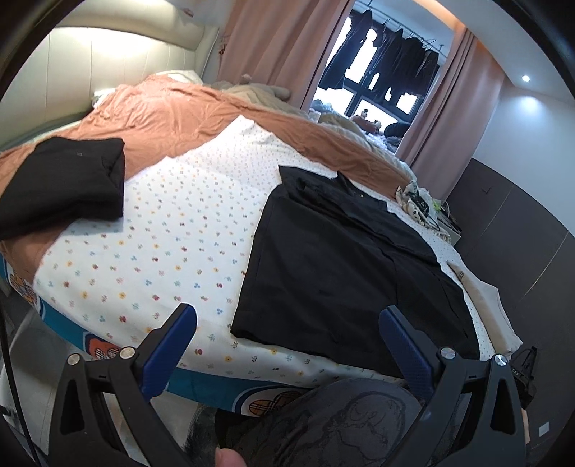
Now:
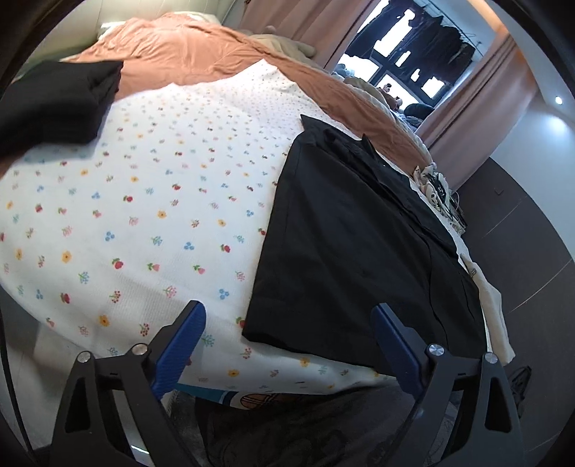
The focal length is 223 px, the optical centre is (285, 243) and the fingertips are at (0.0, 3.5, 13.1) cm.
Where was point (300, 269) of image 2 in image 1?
[267, 294]
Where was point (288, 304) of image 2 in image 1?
[259, 315]
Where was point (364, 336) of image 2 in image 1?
[318, 334]
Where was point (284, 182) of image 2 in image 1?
[258, 235]
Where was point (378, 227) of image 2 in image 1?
[341, 256]
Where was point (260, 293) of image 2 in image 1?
[240, 309]
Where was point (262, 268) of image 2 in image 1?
[242, 294]
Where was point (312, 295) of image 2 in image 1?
[275, 309]
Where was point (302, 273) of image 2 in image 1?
[268, 296]
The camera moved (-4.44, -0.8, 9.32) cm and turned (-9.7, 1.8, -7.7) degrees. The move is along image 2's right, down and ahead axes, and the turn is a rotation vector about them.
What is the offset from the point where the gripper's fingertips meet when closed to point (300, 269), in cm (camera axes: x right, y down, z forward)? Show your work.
Same point in image 1: (267, 294)
Lens distortion: small
Corrected for the turn = (267, 294) rotated by (9.7, -1.8, 7.7) degrees = (256, 252)
Parallax in x = 256 - 300 = -44 px
Pixels from centre = 256 - 285 = -29 px
Depth = (focal length · move right - pixels from centre · move ahead) / parallax = (223 · (-4.44) - (-29) · 9.32) / (-44) = (-990.12 - (-270.28)) / (-44) = -719.84 / (-44) = 16.4 cm
Right of the camera = (x - centre x) · depth / focal length = (300 - 285) · 16.4 / 223 = 1.1 cm
Down from the camera = (y - centre y) · depth / focal length = (269 - 243) · 16.4 / 223 = 1.9 cm
Offset = (right, down, depth) - fingertips = (1.1, 1.9, 16.4) - (0.0, 3.5, 13.1) = (1.1, -1.6, 3.3) cm
If I closed now, would that point be between the fingertips? no
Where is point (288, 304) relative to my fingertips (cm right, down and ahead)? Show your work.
Same point in image 1: (259, 315)
Lens distortion: small
Corrected for the turn = (259, 315) rotated by (9.7, -1.8, 7.7) degrees = (246, 271)
Parallax in x = 246 - 288 = -42 px
Pixels from centre = 246 - 285 = -39 px
Depth = (focal length · move right - pixels from centre · move ahead) / parallax = (223 · (-4.44) - (-39) · 9.32) / (-42) = (-990.12 - (-363.48)) / (-42) = -626.64 / (-42) = 14.9 cm
Right of the camera = (x - centre x) · depth / focal length = (288 - 285) · 14.9 / 223 = 0.2 cm
Down from the camera = (y - centre y) · depth / focal length = (304 - 243) · 14.9 / 223 = 4.1 cm
Offset = (right, down, depth) - fingertips = (0.2, 4.1, 14.9) - (0.0, 3.5, 13.1) = (0.2, 0.6, 1.8) cm
If I closed now, would that point be between the fingertips? no
